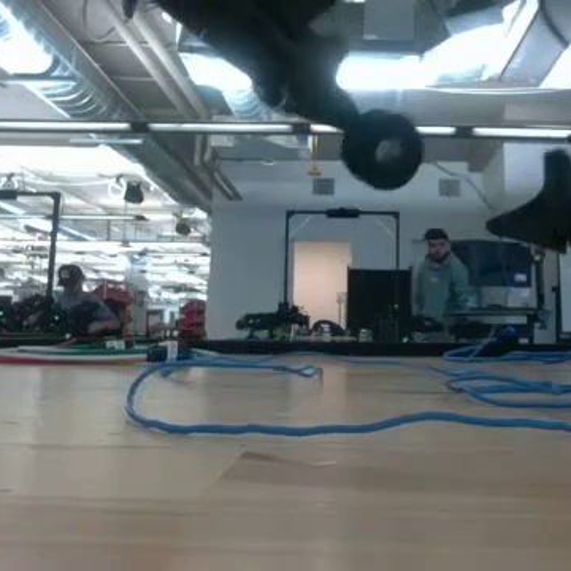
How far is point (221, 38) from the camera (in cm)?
38.9
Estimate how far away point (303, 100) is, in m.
0.358
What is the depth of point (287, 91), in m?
0.354
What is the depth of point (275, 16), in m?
0.398
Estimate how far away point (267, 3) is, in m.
0.397
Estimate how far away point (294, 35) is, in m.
0.404
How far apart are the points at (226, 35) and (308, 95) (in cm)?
9.2
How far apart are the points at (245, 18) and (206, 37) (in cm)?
3.4
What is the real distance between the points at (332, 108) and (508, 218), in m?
0.206
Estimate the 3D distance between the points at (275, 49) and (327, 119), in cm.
7.1
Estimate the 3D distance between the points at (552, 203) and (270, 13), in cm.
26.5
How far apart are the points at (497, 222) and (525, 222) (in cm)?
3.1
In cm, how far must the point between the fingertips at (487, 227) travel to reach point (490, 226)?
0.7
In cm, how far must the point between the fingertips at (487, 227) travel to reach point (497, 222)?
1.4
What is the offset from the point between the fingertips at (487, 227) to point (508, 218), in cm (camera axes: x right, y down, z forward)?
1.5, -0.7, -2.2
